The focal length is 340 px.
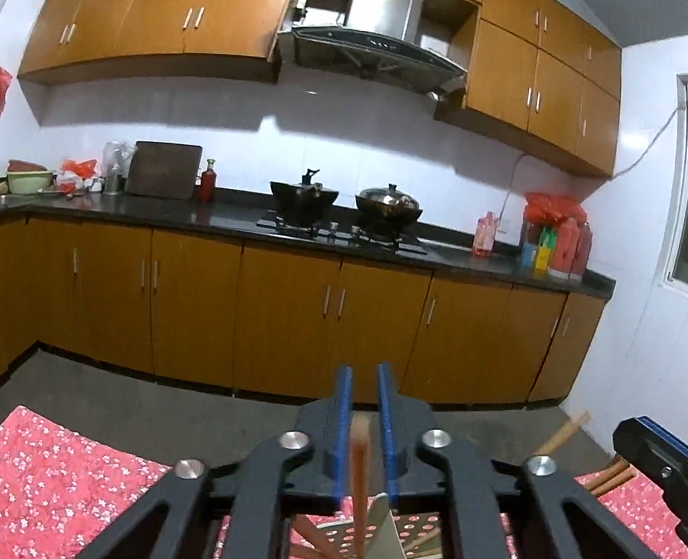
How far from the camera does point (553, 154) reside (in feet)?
5.325

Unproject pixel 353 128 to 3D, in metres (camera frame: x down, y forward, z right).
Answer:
(-0.803, 1.687, 0.045)

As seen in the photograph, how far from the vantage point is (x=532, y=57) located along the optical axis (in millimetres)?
1309

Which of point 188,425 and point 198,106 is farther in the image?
point 198,106

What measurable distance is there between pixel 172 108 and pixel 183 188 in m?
0.475

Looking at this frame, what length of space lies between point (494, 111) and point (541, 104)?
1.059ft

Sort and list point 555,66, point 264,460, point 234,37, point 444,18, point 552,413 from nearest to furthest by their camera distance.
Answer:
point 264,460, point 234,37, point 555,66, point 444,18, point 552,413

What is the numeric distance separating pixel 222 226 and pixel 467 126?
1.384 meters

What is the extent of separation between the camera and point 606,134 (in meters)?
1.466

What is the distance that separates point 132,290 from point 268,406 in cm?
78.1

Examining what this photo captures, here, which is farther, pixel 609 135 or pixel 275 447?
pixel 609 135

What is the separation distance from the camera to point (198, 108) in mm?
1553

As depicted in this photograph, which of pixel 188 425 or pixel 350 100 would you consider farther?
pixel 350 100

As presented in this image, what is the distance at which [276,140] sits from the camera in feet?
5.440

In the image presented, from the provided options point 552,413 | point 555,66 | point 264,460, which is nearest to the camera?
point 264,460

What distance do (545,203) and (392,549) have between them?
6.857 feet

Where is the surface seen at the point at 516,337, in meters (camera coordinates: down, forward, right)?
(0.280, 1.505, 0.845)

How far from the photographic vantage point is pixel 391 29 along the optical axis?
1.281 m

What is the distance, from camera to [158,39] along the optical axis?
3.605ft

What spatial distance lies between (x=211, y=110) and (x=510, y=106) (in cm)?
153.7

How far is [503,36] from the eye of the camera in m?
1.268

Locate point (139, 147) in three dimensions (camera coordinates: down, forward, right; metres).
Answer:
(-0.712, 1.510, -1.116)

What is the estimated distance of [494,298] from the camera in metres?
1.425
